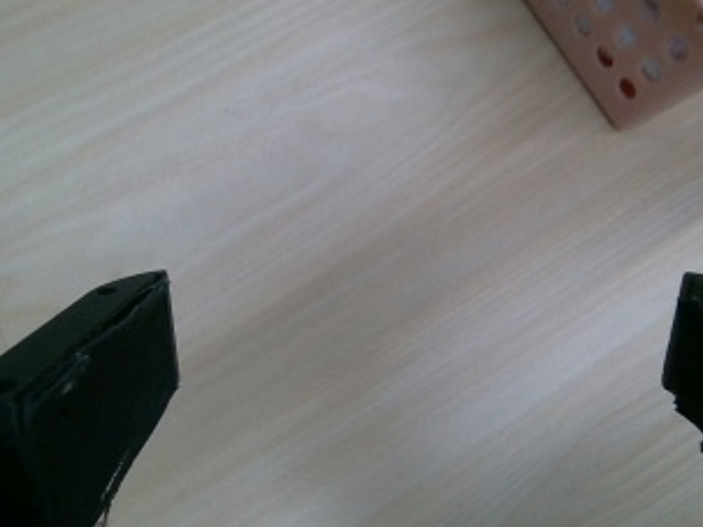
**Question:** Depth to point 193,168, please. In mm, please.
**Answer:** Roughly 208 millimetres.

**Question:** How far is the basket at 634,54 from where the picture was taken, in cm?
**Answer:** The basket at 634,54 sits about 17.4 centimetres away.

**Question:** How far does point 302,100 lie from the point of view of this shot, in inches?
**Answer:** 8.3 inches, roughly.

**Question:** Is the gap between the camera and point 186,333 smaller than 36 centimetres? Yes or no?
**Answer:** yes

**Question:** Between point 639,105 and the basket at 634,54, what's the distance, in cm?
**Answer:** It comes to 2.2 centimetres.

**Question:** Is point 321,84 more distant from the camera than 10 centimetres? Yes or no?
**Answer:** yes

